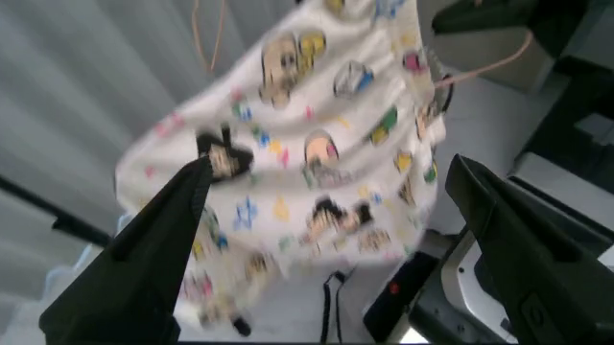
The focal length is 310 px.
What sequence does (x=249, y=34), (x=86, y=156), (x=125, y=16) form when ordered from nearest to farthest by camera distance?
(x=125, y=16), (x=86, y=156), (x=249, y=34)

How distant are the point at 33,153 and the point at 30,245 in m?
0.433

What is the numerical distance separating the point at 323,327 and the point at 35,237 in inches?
47.55

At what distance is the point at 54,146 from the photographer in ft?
3.634

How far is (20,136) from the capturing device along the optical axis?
3.362 feet

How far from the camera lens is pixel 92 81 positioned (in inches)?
42.34

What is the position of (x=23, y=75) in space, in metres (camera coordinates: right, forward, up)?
(-0.857, 0.940, 0.301)

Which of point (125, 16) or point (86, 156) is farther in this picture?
point (86, 156)

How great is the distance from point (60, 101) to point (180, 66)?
1.422 ft

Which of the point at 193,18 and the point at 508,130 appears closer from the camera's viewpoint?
the point at 193,18

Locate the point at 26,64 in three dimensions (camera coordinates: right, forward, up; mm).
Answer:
(-840, 931, 330)

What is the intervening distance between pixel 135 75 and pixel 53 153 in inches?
16.22

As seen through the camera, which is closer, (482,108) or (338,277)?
(338,277)

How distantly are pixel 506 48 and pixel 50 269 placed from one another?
2.296 m

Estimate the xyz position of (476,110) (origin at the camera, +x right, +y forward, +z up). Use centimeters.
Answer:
(80.2, 145.2, 29.7)

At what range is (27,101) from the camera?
3.213ft

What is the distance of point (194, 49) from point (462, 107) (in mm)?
1228

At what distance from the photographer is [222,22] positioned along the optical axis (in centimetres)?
124.4

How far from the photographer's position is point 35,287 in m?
1.354

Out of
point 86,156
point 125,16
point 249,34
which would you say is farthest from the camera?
point 249,34

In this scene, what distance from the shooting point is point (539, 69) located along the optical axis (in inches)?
53.93

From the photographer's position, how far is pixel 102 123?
3.851 ft

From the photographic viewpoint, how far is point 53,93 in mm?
1019
